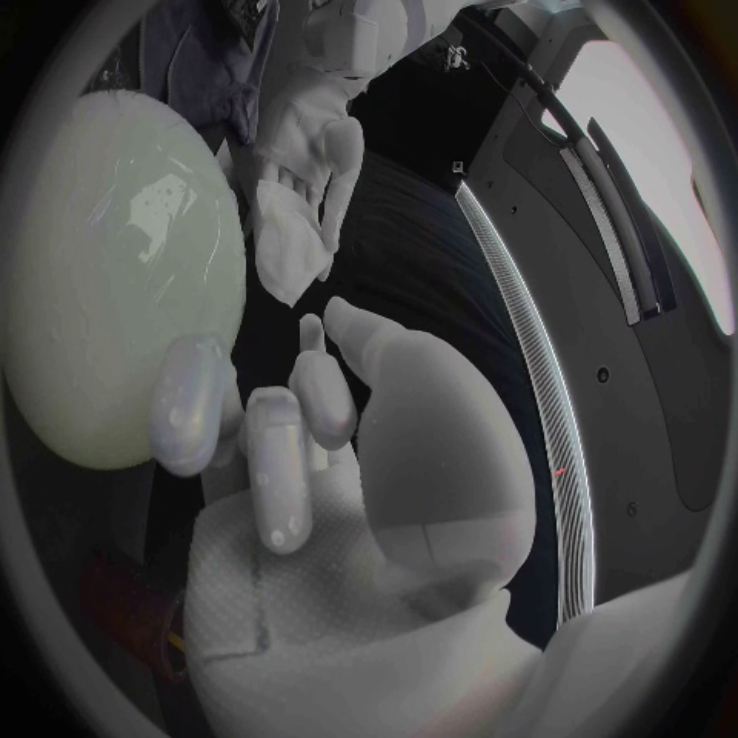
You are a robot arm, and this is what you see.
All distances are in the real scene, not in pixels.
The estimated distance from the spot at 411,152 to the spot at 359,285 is 6.2 feet.
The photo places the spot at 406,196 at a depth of 5.0 feet.
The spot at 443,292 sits 3.8 feet from the camera.
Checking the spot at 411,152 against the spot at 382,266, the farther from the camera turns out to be the spot at 411,152.
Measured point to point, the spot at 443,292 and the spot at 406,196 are 3.0 feet apart.
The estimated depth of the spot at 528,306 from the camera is 4.1 feet.
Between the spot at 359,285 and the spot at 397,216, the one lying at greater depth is the spot at 397,216.
